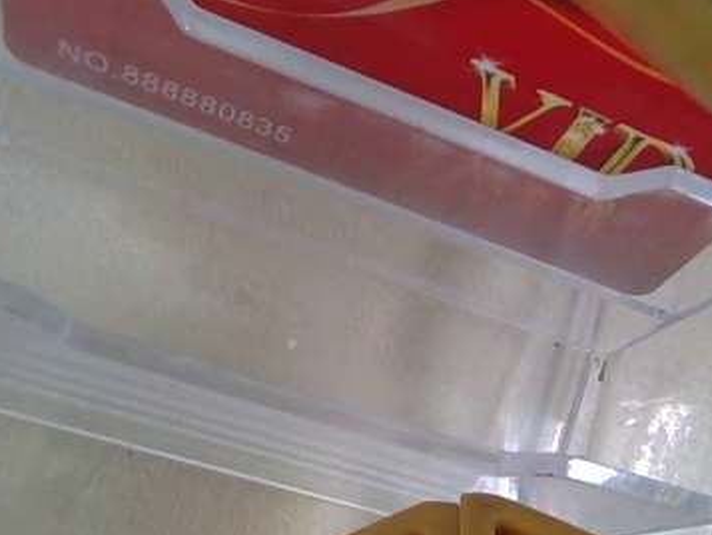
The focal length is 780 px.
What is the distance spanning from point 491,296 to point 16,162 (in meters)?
0.08

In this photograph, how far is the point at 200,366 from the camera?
0.407ft

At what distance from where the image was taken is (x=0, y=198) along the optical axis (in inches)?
4.84

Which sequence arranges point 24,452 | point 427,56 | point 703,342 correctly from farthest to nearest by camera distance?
point 703,342
point 24,452
point 427,56

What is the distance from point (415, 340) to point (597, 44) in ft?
0.23

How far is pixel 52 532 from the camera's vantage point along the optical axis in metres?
0.12

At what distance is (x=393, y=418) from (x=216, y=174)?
0.05 m

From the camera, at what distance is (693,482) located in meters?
0.14

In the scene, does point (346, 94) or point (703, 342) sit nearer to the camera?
point (346, 94)

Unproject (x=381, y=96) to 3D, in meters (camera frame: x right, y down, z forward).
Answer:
(0.003, -0.019, 0.088)

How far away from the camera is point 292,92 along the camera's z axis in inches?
3.60

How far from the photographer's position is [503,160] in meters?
0.09

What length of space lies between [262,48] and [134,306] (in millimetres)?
54

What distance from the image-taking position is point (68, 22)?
0.09 metres

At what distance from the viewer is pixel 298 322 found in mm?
129

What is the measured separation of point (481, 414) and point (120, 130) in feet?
0.25

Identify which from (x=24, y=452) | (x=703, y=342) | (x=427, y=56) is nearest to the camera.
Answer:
(x=427, y=56)

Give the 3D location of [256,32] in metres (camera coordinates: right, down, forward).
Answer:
(-0.011, -0.025, 0.086)

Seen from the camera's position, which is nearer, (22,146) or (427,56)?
(427,56)

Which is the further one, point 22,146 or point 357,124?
point 22,146

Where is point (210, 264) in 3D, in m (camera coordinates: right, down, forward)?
(-0.023, -0.001, 0.127)

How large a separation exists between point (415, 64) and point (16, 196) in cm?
7.0

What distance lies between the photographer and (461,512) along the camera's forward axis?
8.6 cm
